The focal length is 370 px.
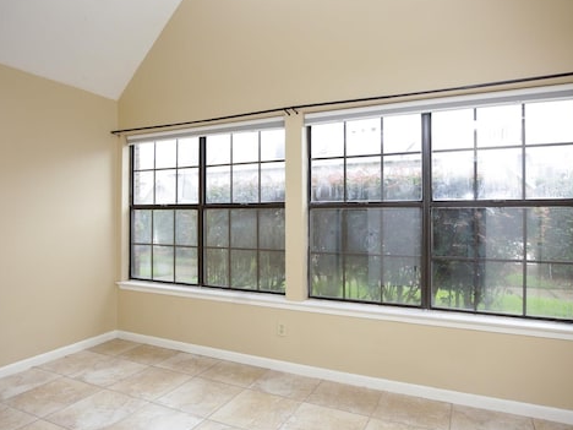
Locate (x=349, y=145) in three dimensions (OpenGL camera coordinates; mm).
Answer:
(522, 577, -3037)

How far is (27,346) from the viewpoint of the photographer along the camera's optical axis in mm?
3339

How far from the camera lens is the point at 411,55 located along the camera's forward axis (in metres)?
2.69

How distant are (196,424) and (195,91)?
9.27ft

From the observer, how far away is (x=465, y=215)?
2687 mm

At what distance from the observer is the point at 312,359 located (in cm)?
311

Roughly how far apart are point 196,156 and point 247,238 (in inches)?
40.3

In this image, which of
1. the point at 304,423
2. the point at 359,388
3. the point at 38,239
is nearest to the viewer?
the point at 304,423

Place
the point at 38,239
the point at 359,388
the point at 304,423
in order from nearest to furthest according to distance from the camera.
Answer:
1. the point at 304,423
2. the point at 359,388
3. the point at 38,239

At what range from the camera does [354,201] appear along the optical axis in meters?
3.04

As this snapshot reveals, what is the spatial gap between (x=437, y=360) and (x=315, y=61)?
247 cm

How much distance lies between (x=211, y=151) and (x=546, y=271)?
2.97 meters

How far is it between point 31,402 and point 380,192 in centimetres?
301

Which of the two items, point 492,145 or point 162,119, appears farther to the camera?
point 162,119

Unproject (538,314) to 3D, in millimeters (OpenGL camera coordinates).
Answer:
(1710, -671, -2525)

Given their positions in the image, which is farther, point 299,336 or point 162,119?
point 162,119

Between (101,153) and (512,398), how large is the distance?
4217 millimetres

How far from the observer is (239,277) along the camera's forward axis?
3.59 metres

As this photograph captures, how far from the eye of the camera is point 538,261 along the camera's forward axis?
2510mm

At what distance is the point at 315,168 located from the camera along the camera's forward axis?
3192 mm

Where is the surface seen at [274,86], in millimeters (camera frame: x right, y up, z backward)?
(-99, 1117, -3187)

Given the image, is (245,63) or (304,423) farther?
(245,63)

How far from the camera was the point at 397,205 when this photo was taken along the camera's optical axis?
9.45 feet
